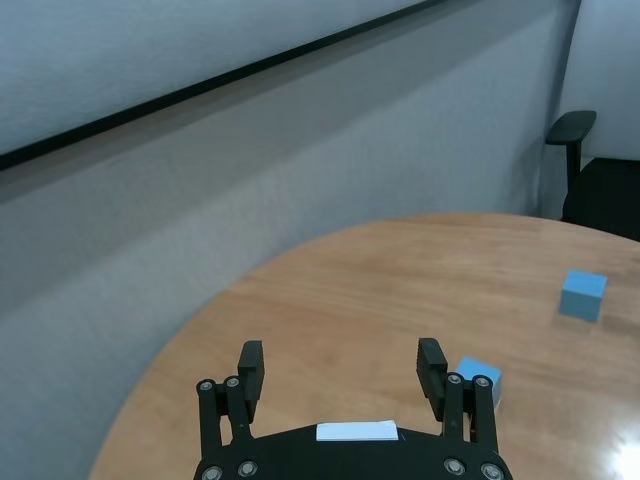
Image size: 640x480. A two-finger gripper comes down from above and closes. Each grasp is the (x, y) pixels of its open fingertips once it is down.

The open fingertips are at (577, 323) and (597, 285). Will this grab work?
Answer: Yes

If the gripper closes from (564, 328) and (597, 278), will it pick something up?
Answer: Yes

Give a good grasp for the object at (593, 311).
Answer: [[550, 295], [616, 309]]

